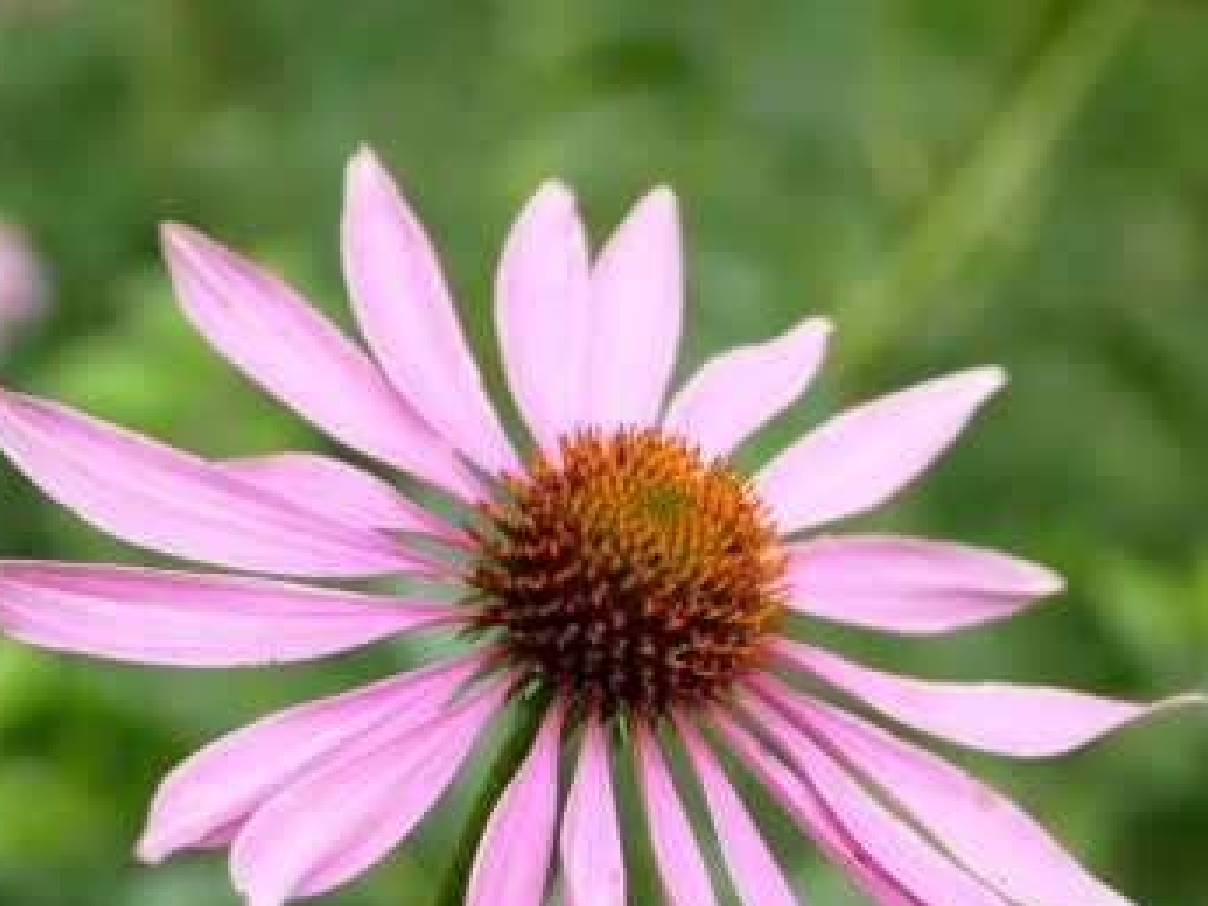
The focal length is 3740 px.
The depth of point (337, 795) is 34.3 centimeters.
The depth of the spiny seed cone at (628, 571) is 38.9 centimeters.
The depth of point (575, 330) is 39.0 centimeters.
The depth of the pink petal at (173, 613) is 35.0 centimeters.
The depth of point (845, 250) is 59.3 centimeters.
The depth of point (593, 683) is 37.6 centimeters.
